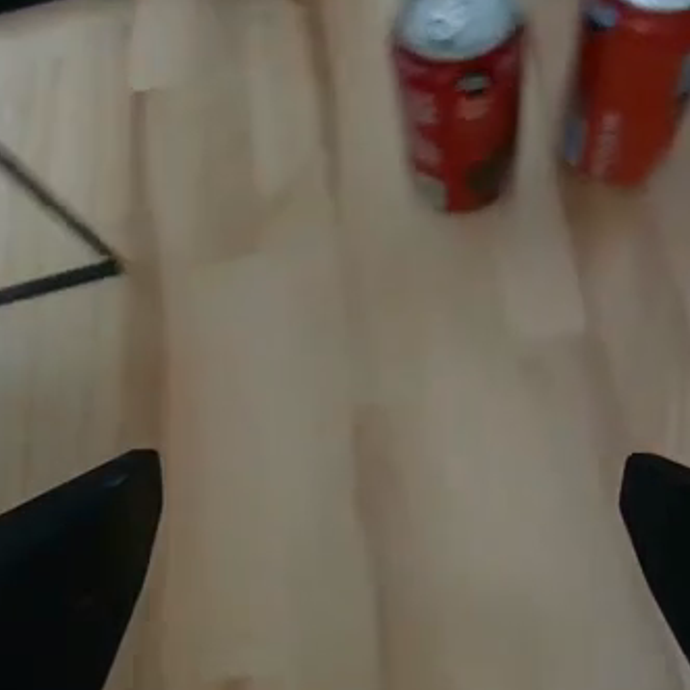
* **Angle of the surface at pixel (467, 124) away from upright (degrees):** 0
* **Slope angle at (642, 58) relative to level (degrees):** 84
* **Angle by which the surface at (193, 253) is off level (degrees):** 0
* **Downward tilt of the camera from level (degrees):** 66
